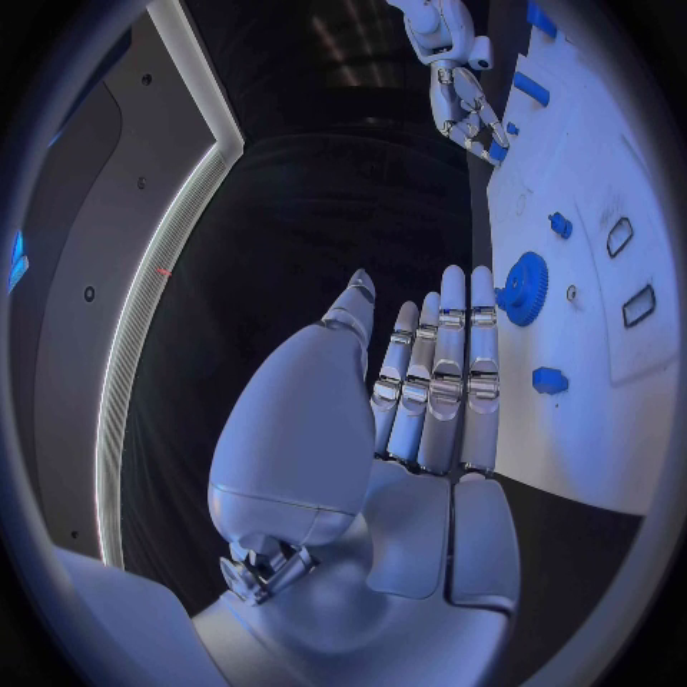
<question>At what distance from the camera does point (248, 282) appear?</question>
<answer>Approximately 0.700 metres.</answer>
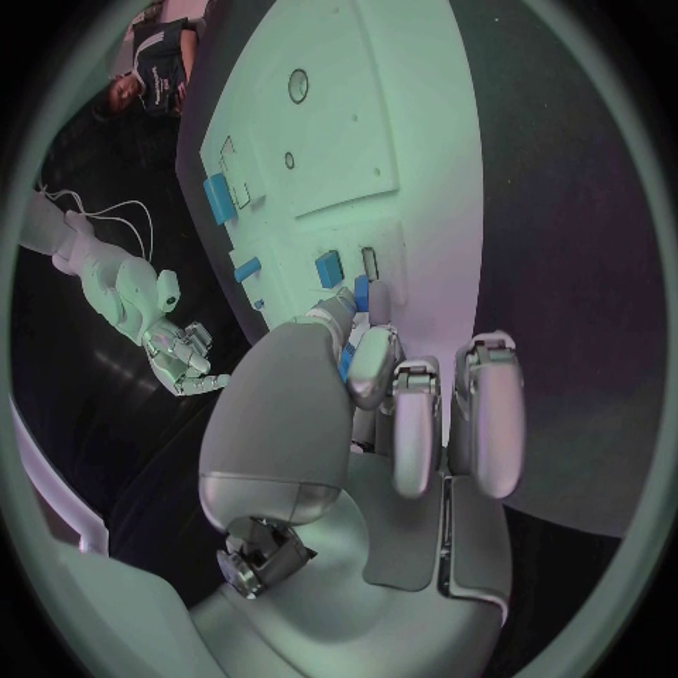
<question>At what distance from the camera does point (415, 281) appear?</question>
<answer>Approximately 0.130 metres.</answer>
